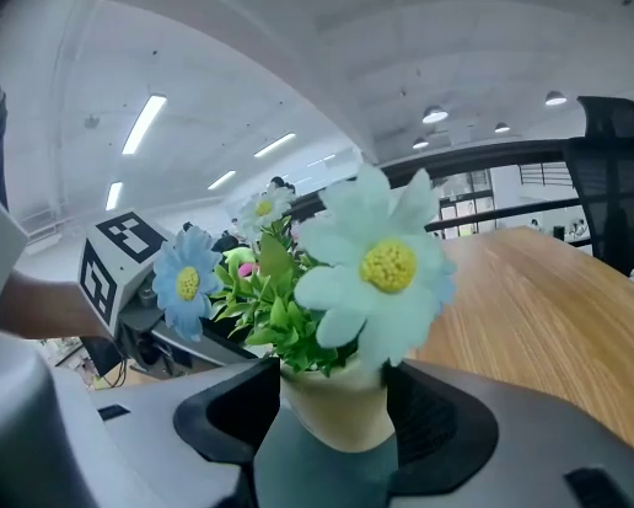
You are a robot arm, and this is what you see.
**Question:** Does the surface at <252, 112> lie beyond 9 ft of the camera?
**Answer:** yes

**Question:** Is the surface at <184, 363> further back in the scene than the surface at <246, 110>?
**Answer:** no

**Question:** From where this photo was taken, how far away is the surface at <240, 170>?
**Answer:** 19.5 ft

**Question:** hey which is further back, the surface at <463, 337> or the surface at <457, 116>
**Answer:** the surface at <457, 116>

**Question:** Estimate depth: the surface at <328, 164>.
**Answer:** 16.9 ft

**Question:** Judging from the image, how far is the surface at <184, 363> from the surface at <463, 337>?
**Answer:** 0.9 ft

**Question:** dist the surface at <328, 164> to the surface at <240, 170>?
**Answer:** 10.0 ft

